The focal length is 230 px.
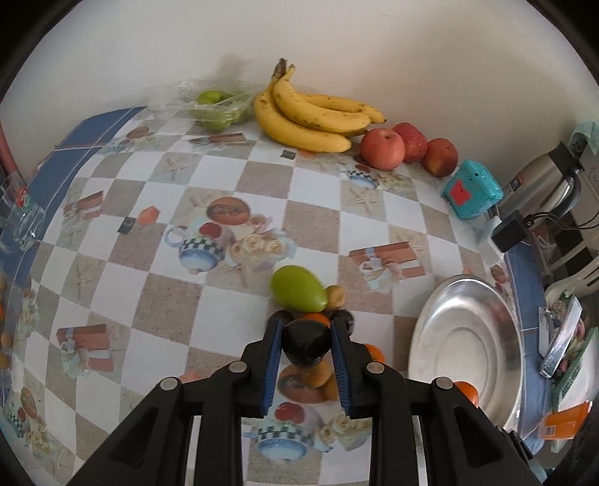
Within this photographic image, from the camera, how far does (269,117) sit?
11.65 inches

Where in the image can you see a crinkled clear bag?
[216, 107]

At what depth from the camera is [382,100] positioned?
34.6 centimetres

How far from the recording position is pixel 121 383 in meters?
0.146

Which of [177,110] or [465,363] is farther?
[177,110]

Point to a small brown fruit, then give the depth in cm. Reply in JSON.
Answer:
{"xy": [336, 295], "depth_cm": 20.8}

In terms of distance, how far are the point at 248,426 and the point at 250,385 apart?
0.135 meters

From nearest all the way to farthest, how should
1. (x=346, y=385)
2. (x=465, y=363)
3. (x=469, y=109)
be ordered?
(x=346, y=385)
(x=465, y=363)
(x=469, y=109)

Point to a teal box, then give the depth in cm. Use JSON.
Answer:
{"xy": [473, 189], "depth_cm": 28.6}

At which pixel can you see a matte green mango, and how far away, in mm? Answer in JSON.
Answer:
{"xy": [298, 288], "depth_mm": 193}

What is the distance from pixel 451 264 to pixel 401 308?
0.121 m

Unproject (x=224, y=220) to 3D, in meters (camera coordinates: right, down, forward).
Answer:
(-0.089, -0.048, 0.245)

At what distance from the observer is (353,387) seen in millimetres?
69

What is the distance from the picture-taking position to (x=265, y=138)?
327mm

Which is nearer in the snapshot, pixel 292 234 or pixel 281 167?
pixel 292 234

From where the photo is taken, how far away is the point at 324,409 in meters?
0.177

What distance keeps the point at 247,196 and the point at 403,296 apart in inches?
8.57

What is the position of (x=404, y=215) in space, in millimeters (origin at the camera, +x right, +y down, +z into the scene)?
(144, -69, 300)

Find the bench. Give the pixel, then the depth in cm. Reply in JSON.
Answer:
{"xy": [209, 314], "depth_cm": 19.9}

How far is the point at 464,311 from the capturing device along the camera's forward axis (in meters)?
0.248

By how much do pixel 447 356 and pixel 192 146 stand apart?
0.454 meters

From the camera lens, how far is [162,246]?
8.57 inches
